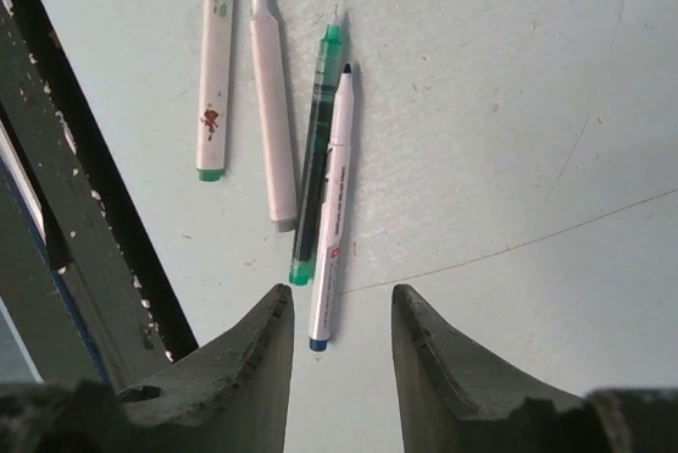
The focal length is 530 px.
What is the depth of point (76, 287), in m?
0.319
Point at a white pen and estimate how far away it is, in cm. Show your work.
Position in the image: (337, 183)
Endpoints: (318, 351), (350, 66)
Size in the image = sqrt((350 - 318)**2 + (351 - 66)**2) = 287 px
Physical size ~ 13.1 cm
Distance from the camera = focal length * physical size / size in the image = 530 * 13.1 / 287 = 24.2 cm
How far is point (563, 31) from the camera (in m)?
0.186
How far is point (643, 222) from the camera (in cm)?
19.2
